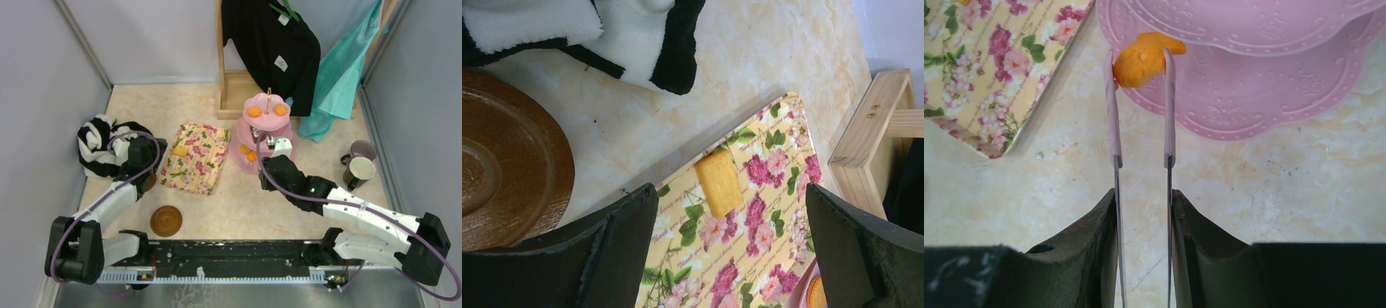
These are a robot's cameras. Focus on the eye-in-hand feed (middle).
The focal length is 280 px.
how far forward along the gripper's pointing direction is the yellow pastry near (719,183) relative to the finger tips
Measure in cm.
About 5.8 cm, forward only.
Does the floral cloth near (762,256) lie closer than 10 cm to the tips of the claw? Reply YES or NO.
NO
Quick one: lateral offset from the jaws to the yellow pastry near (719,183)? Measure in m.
About 0.011 m left.
